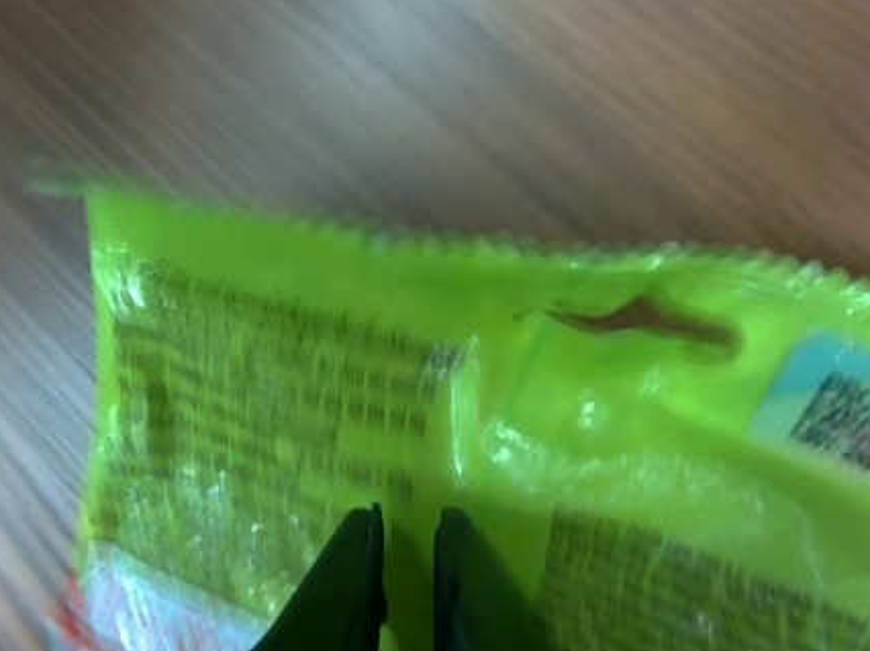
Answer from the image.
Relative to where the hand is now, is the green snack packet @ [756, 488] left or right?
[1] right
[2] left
1
